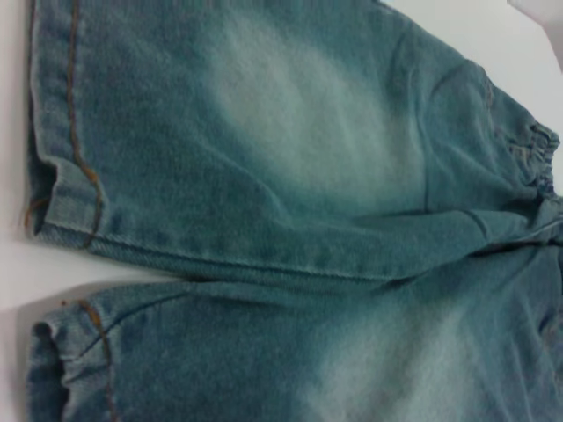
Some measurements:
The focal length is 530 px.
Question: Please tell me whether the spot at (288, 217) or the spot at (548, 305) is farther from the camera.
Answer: The spot at (548, 305).

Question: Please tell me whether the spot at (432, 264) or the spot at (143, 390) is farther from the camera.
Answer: The spot at (432, 264).

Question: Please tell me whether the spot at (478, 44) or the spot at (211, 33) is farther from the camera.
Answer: The spot at (478, 44).

